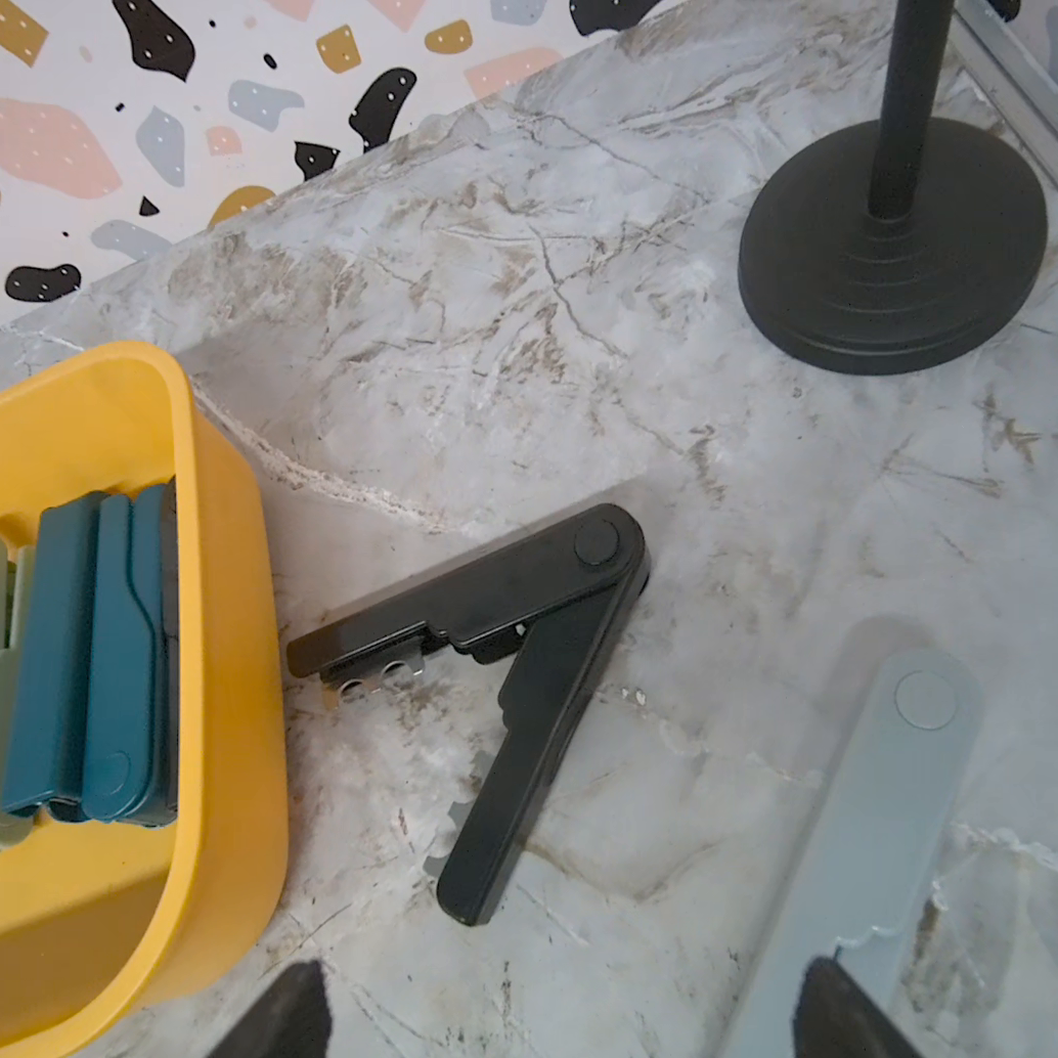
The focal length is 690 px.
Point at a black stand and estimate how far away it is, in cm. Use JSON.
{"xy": [894, 238], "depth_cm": 26.5}
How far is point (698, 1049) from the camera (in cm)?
20.8
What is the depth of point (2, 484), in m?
0.32
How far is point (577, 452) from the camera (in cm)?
29.4
